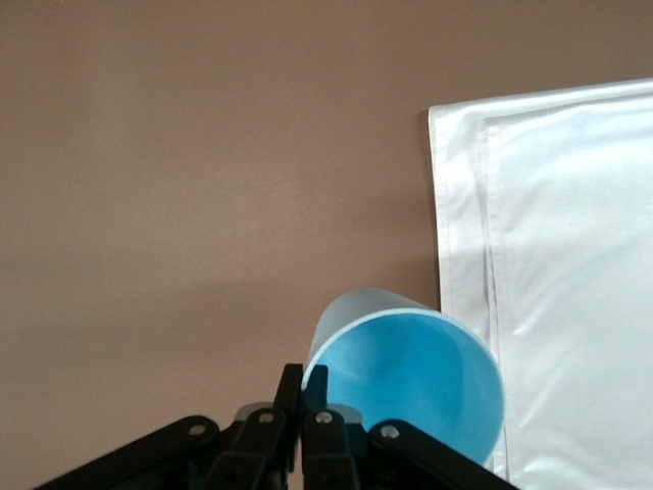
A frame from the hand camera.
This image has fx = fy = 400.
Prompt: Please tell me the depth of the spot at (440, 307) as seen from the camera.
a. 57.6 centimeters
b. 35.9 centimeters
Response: b

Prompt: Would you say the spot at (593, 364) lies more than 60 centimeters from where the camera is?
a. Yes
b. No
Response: b

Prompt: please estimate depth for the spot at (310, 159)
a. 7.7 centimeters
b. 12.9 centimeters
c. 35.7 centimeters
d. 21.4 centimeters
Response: c

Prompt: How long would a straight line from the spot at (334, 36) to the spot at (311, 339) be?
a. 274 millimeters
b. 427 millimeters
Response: a

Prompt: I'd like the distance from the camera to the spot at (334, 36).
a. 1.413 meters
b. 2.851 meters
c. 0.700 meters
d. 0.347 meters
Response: d

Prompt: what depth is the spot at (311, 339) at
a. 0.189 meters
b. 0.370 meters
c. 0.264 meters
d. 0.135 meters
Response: b

